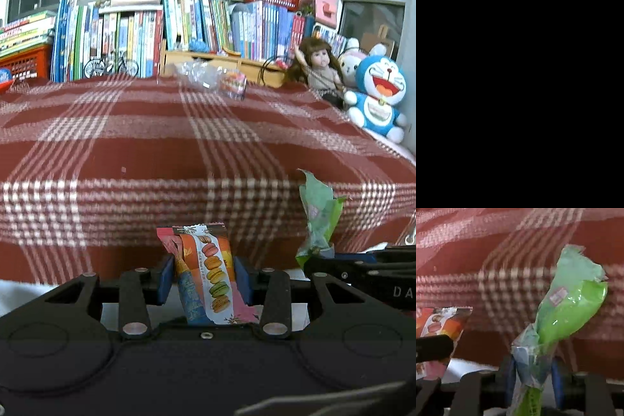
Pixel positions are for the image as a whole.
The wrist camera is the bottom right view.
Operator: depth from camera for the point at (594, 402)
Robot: 2.8 in
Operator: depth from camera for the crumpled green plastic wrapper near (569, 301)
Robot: 5.6 in
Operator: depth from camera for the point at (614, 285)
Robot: 7.2 in
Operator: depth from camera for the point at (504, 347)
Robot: 11.9 in
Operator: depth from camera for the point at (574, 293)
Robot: 5.7 in
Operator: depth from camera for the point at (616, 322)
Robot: 7.9 in
